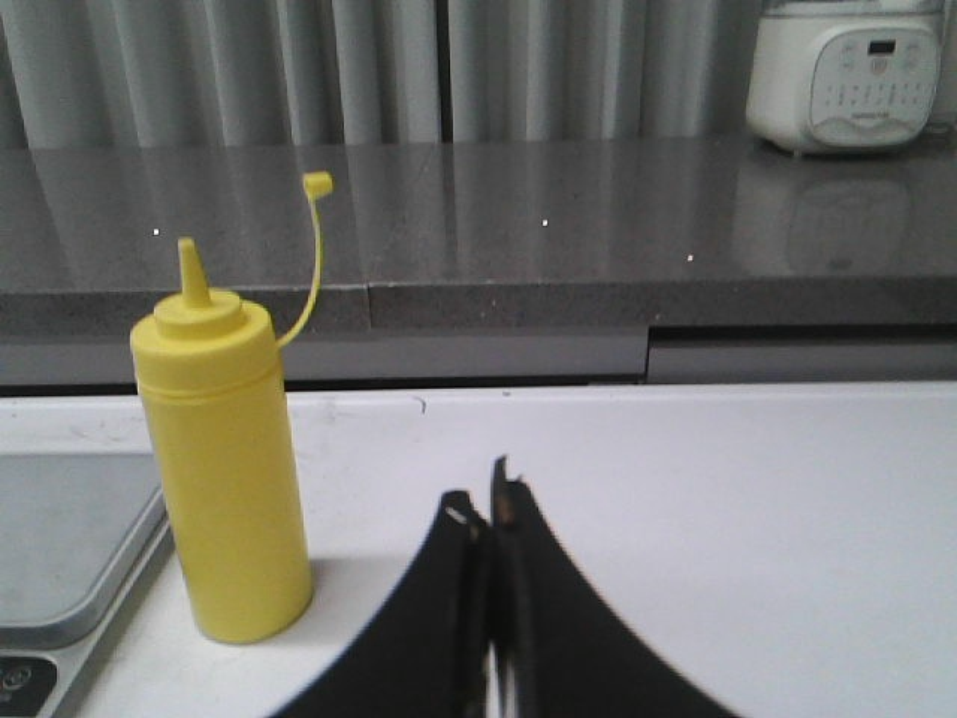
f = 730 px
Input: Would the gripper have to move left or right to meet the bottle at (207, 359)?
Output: left
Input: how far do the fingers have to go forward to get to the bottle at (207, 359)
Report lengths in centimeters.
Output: 19.6
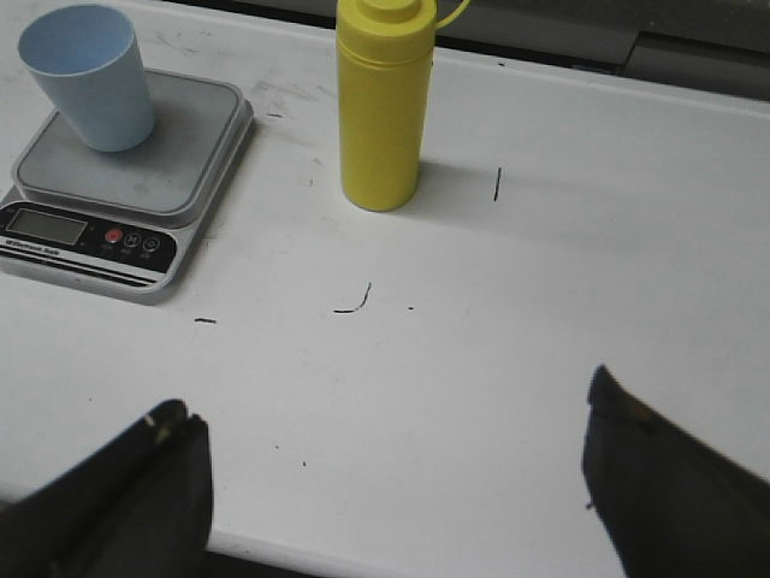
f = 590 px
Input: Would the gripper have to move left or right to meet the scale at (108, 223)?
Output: left
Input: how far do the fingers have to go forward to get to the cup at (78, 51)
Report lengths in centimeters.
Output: 36.1
